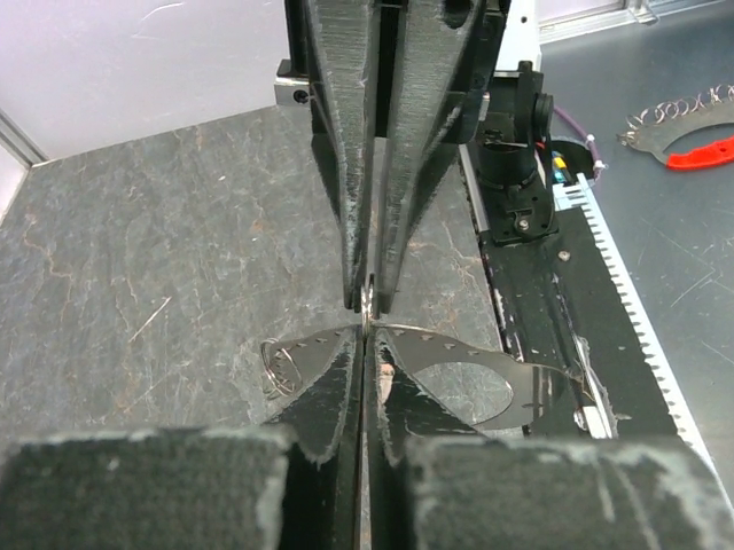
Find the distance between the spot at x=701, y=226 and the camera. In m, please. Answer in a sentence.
The camera is separated from the spot at x=701, y=226 by 0.485 m.
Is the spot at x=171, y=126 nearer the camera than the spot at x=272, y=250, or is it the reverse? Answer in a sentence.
Comparing the spot at x=171, y=126 with the spot at x=272, y=250, the nearer to the camera is the spot at x=272, y=250.
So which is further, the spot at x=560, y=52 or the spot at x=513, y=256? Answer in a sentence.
Of the two, the spot at x=560, y=52 and the spot at x=513, y=256, the farther is the spot at x=560, y=52.
